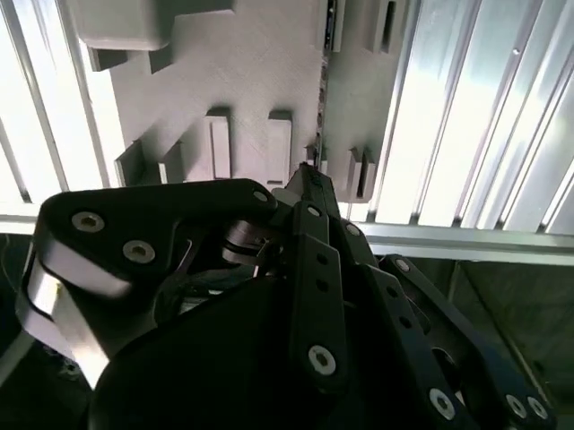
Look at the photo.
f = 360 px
How much distance lies between the surface at <288, 202> and the surface at <465, 251>, point to point (cm)? Just the number. -> 26.7
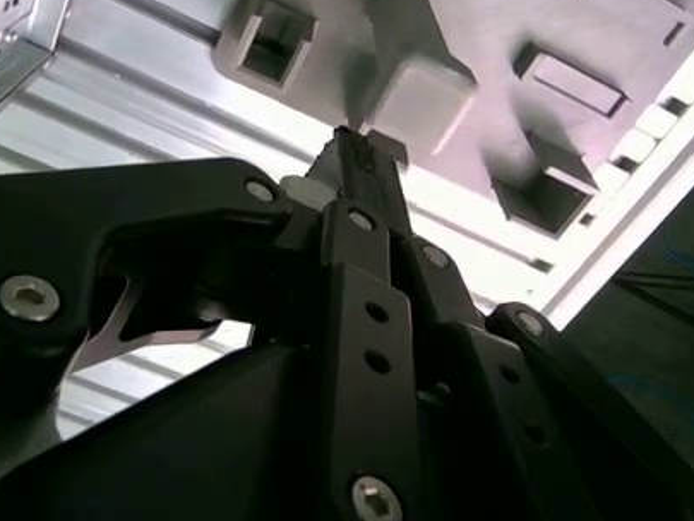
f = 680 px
How much distance lies between the surface at <2, 249> and the surface at <604, 194>, point to point (cm)? Just the number. -> 37.9
